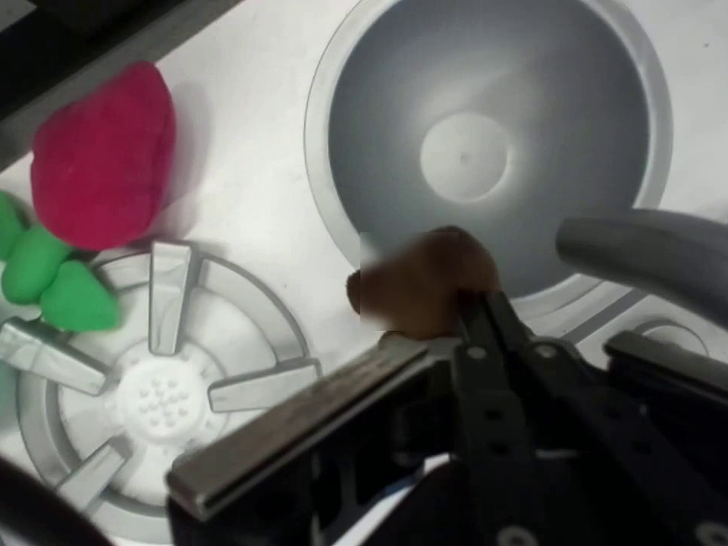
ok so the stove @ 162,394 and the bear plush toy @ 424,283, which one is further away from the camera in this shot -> stove
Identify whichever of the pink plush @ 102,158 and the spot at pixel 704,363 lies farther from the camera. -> pink plush @ 102,158
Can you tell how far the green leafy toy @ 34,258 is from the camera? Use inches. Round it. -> 10
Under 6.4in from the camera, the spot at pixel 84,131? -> no
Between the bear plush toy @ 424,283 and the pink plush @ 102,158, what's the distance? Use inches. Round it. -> 5
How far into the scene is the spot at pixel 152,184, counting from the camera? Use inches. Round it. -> 9
